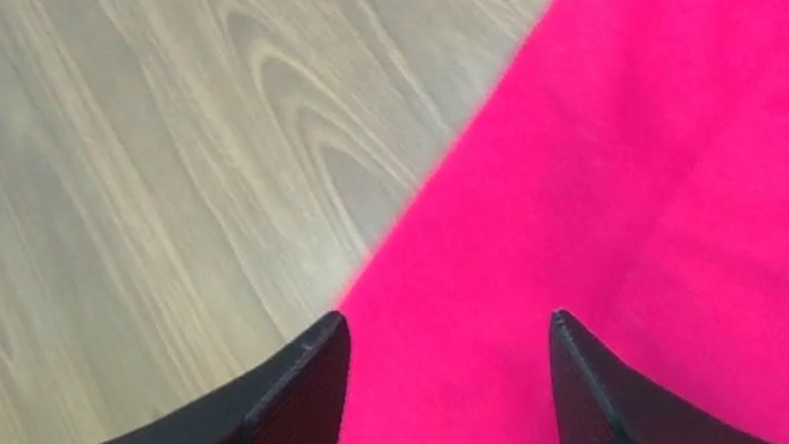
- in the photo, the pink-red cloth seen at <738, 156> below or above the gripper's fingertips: above
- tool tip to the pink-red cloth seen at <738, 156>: 12.3 centimetres
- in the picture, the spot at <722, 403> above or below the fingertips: below
